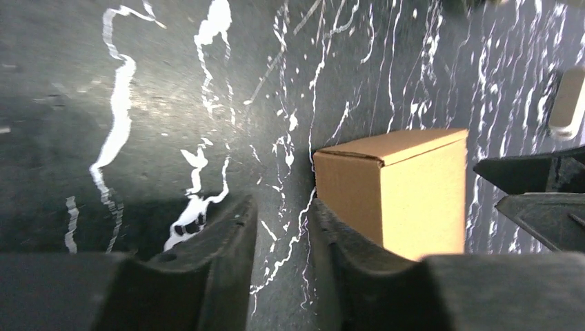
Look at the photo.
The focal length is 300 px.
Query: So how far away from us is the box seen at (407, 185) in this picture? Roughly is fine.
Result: From the viewpoint of this photo, the box seen at (407, 185) is 164 millimetres away.
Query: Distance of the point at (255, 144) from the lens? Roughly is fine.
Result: In camera coordinates, the point at (255, 144) has a depth of 167 millimetres.
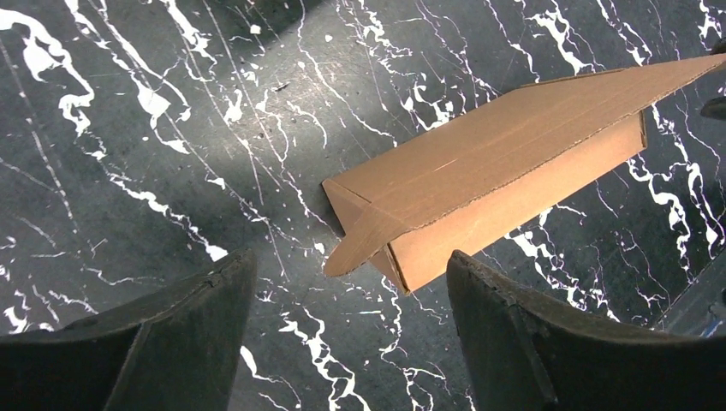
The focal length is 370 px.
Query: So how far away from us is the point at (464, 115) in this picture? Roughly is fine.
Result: From the viewpoint of this photo, the point at (464, 115) is 288 millimetres away.
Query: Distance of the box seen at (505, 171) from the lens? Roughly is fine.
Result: In camera coordinates, the box seen at (505, 171) has a depth of 158 millimetres.
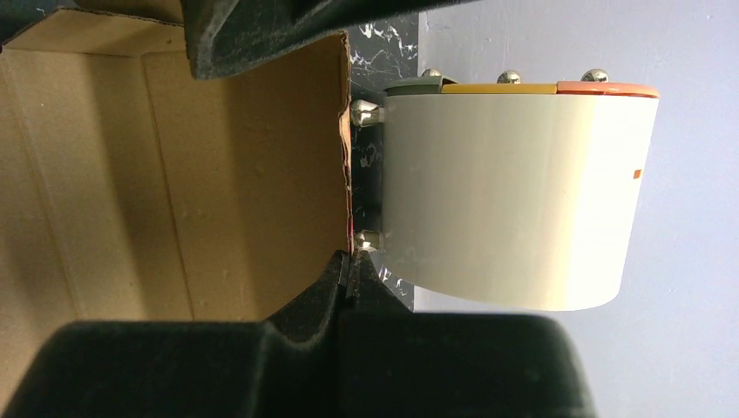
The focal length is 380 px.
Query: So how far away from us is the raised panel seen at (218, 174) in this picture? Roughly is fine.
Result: From the viewpoint of this photo, the raised panel seen at (218, 174) is 185 millimetres away.
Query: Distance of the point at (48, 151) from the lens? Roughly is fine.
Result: In camera coordinates, the point at (48, 151) has a depth of 132 millimetres.
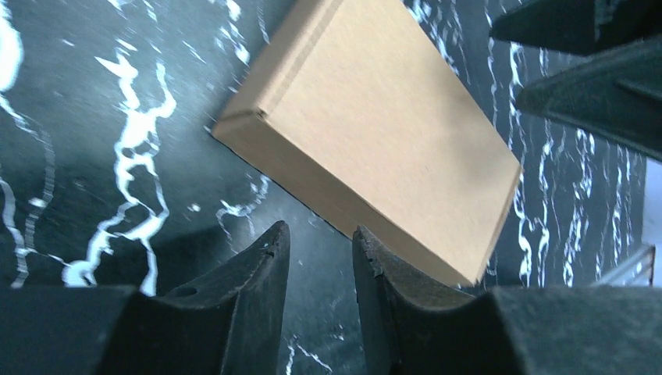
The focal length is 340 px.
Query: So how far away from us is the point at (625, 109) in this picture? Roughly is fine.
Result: From the viewpoint of this photo, the point at (625, 109) is 145 millimetres away.
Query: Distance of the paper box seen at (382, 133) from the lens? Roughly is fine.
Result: In camera coordinates, the paper box seen at (382, 133) has a depth of 162 millimetres.
